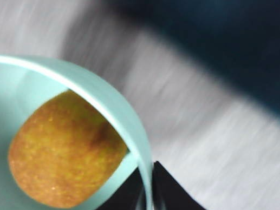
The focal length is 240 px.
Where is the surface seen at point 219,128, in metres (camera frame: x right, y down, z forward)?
(0.057, 0.017, 0.175)

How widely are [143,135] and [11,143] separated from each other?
6.9cm

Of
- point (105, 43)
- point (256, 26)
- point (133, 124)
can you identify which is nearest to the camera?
point (133, 124)

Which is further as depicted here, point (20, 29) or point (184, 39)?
point (20, 29)

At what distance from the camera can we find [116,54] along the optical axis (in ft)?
0.555

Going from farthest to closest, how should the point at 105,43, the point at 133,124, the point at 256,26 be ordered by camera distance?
the point at 105,43 > the point at 256,26 > the point at 133,124

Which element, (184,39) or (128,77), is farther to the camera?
(128,77)

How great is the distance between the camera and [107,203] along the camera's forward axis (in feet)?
0.271

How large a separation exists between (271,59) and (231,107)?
1.55 inches

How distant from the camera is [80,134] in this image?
0.385 feet

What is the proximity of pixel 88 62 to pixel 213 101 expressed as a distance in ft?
0.302

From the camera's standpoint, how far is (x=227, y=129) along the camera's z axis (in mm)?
175

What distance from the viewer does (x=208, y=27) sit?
5.83 inches

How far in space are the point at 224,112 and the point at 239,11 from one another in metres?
0.066

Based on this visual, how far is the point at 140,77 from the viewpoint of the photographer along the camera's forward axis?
17.2 cm

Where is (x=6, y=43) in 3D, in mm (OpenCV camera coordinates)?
(-96, -44, 182)

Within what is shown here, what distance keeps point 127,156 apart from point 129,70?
0.059 meters

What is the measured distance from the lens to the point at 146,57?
6.52 inches

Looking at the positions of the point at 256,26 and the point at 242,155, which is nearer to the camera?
the point at 256,26

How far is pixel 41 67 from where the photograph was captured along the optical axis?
0.296 ft

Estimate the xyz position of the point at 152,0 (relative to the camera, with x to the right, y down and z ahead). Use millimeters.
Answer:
(8, -63, 148)

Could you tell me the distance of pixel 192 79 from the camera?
0.166 m

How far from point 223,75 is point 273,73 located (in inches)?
1.18
